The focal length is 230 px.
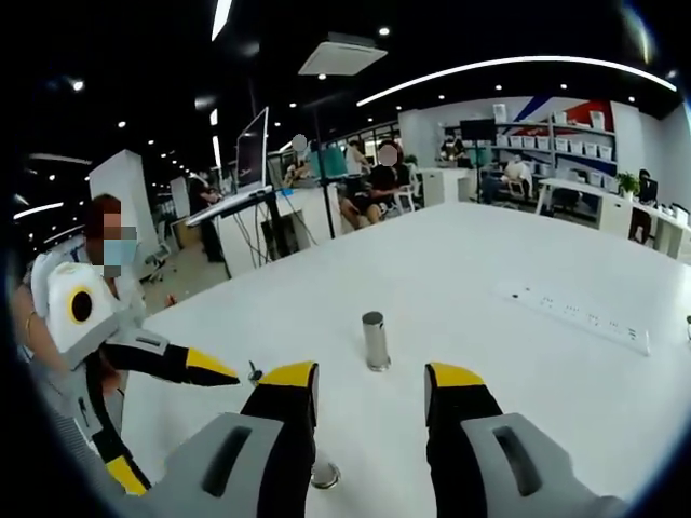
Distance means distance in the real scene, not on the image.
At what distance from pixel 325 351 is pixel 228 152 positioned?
535.5 cm

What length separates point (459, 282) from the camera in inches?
13.79

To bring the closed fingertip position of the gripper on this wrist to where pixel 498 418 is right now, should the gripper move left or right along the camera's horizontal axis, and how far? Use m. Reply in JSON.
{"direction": "right", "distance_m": 0.042}

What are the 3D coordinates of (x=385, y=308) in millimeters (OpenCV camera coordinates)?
(36, 63, 319)

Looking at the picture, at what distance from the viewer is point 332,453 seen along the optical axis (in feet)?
0.452

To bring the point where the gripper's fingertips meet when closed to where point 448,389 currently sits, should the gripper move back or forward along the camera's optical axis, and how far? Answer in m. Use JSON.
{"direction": "back", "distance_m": 0.048}

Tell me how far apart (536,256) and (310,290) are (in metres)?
0.465

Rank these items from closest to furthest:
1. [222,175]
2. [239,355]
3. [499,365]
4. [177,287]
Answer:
[499,365] < [239,355] < [177,287] < [222,175]

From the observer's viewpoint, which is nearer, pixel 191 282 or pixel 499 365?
pixel 499 365

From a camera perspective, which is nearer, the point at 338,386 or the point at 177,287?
the point at 338,386

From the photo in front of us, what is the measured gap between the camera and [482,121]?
280.6cm

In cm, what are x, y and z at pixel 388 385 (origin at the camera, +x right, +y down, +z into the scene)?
(2.7, 11.9, 20.0)

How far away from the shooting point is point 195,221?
459 millimetres

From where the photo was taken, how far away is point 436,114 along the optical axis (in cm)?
471.9

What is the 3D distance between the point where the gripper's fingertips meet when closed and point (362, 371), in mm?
109

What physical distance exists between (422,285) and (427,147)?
5.709m

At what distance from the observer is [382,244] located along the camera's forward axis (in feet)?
1.807

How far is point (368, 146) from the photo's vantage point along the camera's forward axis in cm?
500.5

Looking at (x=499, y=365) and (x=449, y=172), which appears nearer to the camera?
(x=499, y=365)

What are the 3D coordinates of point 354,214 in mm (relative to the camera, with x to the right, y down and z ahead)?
(-58, -513, 2335)

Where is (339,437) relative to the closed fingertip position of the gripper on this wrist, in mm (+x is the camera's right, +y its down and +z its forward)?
(-22, 85, 27)

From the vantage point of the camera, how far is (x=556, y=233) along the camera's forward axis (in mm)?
477

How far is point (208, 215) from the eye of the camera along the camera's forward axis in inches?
18.96

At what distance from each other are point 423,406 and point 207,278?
118.83 inches

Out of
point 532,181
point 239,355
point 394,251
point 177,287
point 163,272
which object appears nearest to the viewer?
point 239,355

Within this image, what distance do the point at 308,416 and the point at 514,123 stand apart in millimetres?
5810

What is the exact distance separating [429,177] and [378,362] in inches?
135.69
